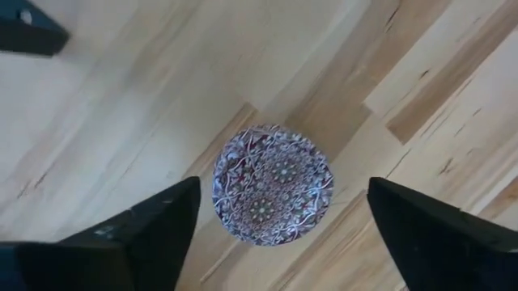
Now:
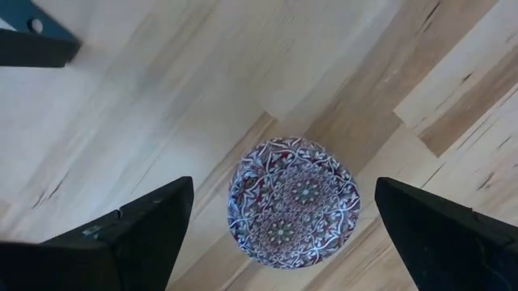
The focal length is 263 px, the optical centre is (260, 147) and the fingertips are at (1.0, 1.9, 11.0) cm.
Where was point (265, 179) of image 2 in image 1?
[247, 160]
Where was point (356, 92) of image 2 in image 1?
[329, 85]
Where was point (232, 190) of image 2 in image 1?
[216, 171]
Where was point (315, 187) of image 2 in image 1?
[292, 167]
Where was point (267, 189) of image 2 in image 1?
[249, 168]
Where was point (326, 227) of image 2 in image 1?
[303, 205]
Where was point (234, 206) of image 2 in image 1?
[218, 185]
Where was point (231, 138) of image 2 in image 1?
[214, 128]
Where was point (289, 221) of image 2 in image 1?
[269, 199]
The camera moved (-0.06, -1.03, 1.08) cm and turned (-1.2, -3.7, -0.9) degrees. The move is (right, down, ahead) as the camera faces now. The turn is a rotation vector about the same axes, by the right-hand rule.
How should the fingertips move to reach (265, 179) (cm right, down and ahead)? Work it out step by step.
In image 1: (247, 160)
Lens distortion: small
Without the rotation = (247, 160) rotated by (1.2, 3.7, 0.9) degrees = (264, 154)
Parallax in y = 154 - 179 = -25 px
Pixels from centre = 154 - 147 = 7 px
Depth = (focal length * move down - pixels from centre * move ahead) / parallax = (263 * (-1.03) - 7 * 1.08) / (-25) = (-270.89 - 7.56) / (-25) = -278.45 / (-25) = 11.1 cm
Right of the camera = (x - centre x) * depth / focal length = (265 - 260) * 11.1 / 263 = 0.2 cm
Down from the camera = (y - centre y) * depth / focal length = (179 - 147) * 11.1 / 263 = 1.4 cm
From the fingertips = (right, down, depth) - fingertips = (0.2, 1.4, 11.1) - (1.0, 1.9, 11.0) = (-0.8, -0.5, 0.1) cm
Between the fingers? yes
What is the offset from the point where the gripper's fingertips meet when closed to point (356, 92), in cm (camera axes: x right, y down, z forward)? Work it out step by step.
In image 1: (329, 85)
Lens distortion: small
Without the rotation = (329, 85) rotated by (1.2, 3.7, 0.9) degrees = (349, 79)
Parallax in y = 79 - 92 = -13 px
Pixels from centre = 79 - 147 = -68 px
Depth = (focal length * move down - pixels from centre * move ahead) / parallax = (263 * (-1.03) - (-68) * 1.08) / (-13) = (-270.89 - (-73.44)) / (-13) = -197.45 / (-13) = 15.2 cm
Right of the camera = (x - centre x) * depth / focal length = (356 - 260) * 15.2 / 263 = 5.5 cm
Down from the camera = (y - centre y) * depth / focal length = (92 - 147) * 15.2 / 263 = -3.2 cm
From the fingertips = (right, down, depth) - fingertips = (5.5, -3.2, 15.2) - (1.0, 1.9, 11.0) = (4.5, -5.1, 4.2) cm
Between the fingers? no
